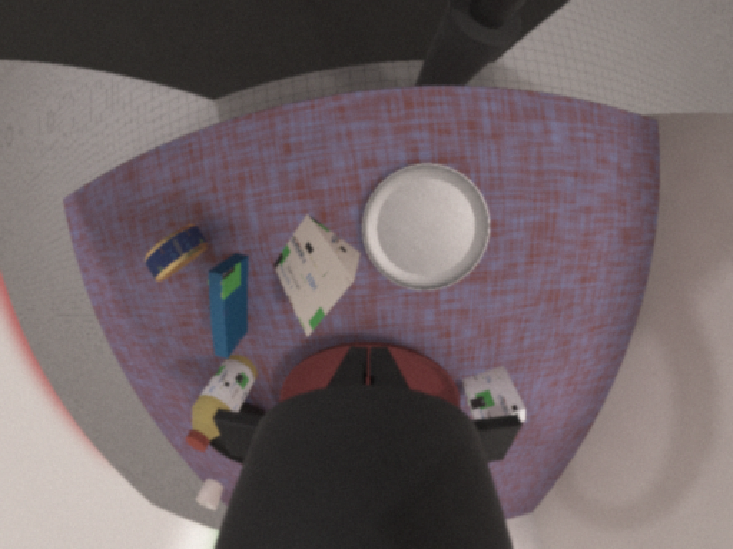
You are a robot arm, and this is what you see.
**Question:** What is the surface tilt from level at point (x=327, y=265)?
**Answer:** ~48°

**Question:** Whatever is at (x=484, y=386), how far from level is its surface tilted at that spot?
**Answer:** ~90°

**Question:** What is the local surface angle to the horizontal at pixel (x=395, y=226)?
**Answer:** ~0°

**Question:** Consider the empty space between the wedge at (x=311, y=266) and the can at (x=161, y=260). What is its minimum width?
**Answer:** ~4 in

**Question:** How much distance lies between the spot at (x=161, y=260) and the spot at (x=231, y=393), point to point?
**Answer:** ~8 in

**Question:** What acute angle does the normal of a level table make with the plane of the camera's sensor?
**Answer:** ~69°

